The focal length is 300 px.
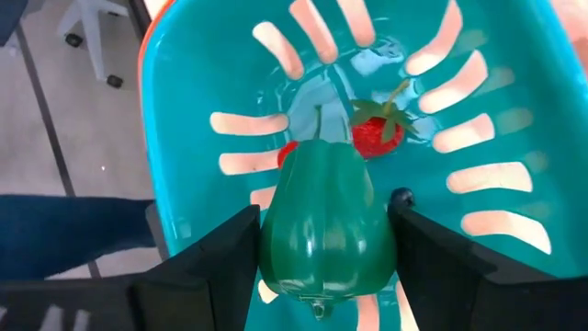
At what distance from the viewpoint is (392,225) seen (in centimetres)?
9.8

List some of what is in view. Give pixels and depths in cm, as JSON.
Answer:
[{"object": "strawberry", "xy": [377, 132], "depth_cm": 17.3}, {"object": "green pepper", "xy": [327, 220], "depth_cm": 8.6}]

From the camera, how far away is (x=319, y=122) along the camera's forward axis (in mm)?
215

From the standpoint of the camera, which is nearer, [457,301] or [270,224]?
[457,301]

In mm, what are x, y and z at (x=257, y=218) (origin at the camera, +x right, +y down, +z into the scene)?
(-13, 17, 95)

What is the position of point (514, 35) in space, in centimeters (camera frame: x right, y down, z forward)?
(7.0, -4.3, 9.6)

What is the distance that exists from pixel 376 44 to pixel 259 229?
0.155 m

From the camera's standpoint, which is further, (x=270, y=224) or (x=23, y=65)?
(x=23, y=65)

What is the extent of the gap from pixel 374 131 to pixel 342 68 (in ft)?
0.199

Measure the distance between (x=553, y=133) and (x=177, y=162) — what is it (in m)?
0.154

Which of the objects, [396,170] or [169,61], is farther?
[396,170]

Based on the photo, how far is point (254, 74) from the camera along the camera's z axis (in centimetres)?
20.6

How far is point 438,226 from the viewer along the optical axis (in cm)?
8.4

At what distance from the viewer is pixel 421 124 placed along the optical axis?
189 millimetres

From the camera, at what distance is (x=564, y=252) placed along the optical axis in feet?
0.360

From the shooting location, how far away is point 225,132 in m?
0.192

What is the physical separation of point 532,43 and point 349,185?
0.226ft

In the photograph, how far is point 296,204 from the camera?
0.294ft
